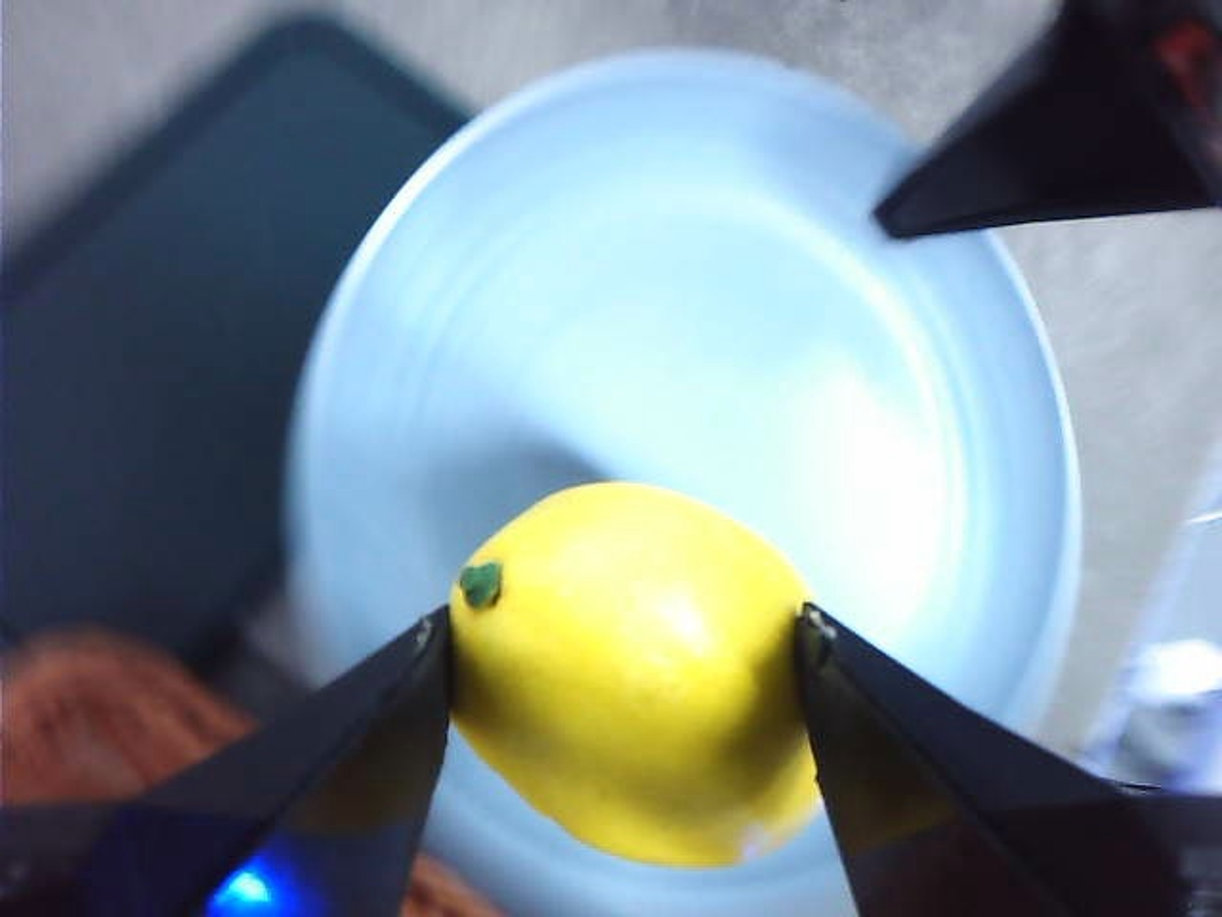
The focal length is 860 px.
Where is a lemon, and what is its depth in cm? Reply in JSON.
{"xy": [625, 682], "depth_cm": 11.5}
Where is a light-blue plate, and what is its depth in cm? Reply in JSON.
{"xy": [638, 277], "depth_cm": 22.4}
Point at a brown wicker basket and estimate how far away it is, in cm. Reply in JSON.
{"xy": [104, 715], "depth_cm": 24.8}
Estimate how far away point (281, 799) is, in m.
0.08
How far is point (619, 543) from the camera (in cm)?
12.5
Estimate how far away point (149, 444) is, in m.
0.32
